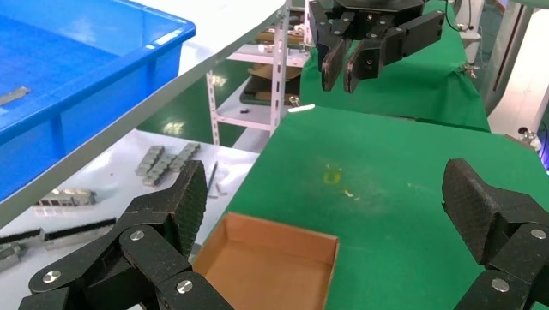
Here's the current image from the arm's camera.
Is the spot at pixel <322, 194> at less than 0.4 meters from the camera? (Y/N)
N
Is the spot at pixel <226, 88> at less than 1.3 meters from the camera? (Y/N)
N
Is the table at <388, 185> at less than 1 meter from the camera? (Y/N)
Y
